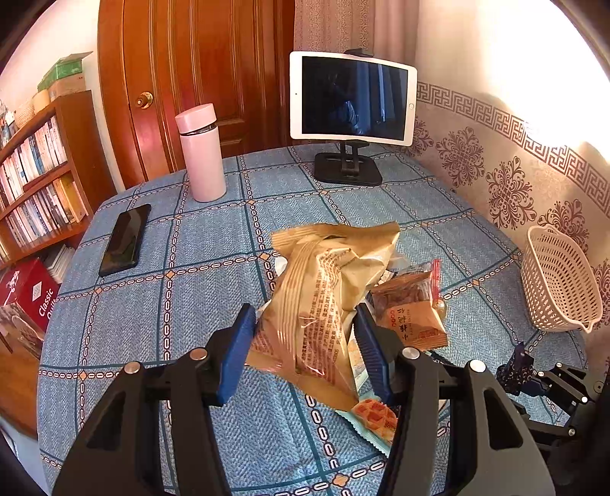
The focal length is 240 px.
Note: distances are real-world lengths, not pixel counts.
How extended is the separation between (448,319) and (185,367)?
25.7 cm

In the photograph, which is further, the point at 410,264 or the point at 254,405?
the point at 410,264

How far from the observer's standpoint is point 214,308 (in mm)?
232

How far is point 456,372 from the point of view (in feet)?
0.208

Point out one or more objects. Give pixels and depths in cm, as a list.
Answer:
- tan snack bag (324, 282): 10.4 cm

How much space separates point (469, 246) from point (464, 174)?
0.226m

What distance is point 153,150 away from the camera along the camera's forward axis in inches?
30.60

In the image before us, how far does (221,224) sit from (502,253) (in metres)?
0.456

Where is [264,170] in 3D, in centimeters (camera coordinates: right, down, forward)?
(-7.9, -16.5, 46.3)

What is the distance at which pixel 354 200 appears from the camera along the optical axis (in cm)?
38.4

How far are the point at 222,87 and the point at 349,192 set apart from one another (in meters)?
0.731

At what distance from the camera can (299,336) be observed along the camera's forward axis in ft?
0.336

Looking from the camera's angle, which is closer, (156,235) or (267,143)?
(156,235)

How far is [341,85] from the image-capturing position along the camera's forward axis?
32.9 centimetres

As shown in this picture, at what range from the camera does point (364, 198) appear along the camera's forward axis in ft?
1.276

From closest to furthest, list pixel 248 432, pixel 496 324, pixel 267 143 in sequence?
pixel 248 432 → pixel 496 324 → pixel 267 143

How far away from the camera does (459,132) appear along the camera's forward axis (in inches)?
15.06

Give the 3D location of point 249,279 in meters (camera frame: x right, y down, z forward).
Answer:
(-0.060, 0.033, 0.262)
